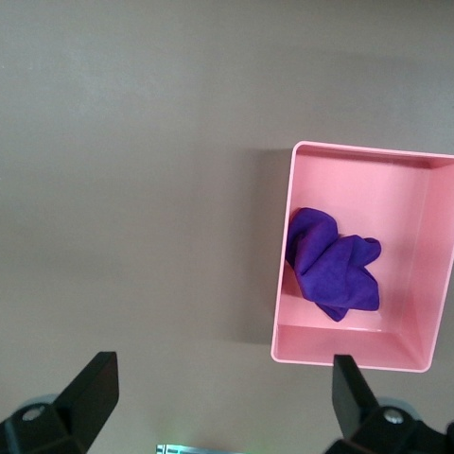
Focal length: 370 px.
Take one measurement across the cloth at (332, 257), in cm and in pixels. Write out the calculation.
True span: about 16.6 cm
Edges: (330, 317), (334, 220)
Apparent span = sqrt((334 - 330)^2 + (317 - 220)^2) = 97 px
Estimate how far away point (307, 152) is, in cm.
56.8
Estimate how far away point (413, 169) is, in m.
0.577
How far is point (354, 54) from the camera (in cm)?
54.0
